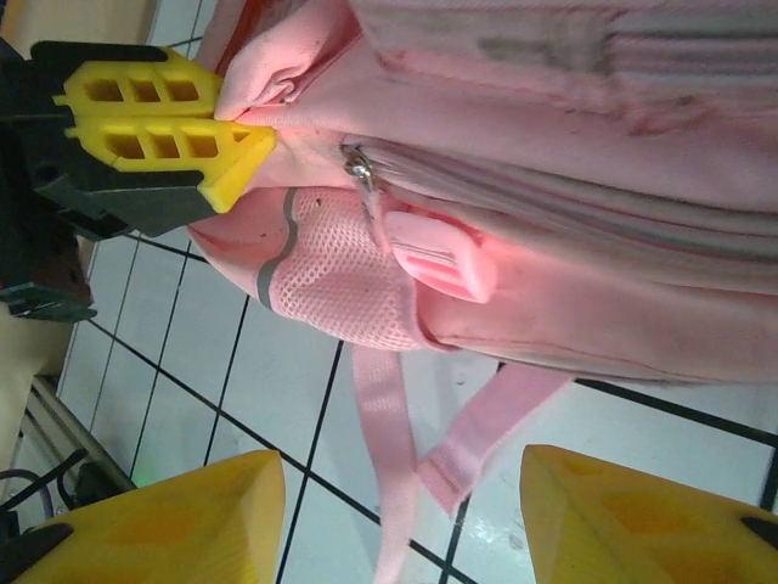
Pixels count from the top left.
Operator: Report the distance the bag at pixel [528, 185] lies ahead of the fingertips along the gripper's heading. I need it in m.
Robot: 0.048
Operator: Work out how far left or right the bag is from the claw. I need it in m.
Robot: right 0.032
Operator: To aim straight at the bag, how far up or down in the gripper frame should the gripper travel in m?
Robot: up 0.045
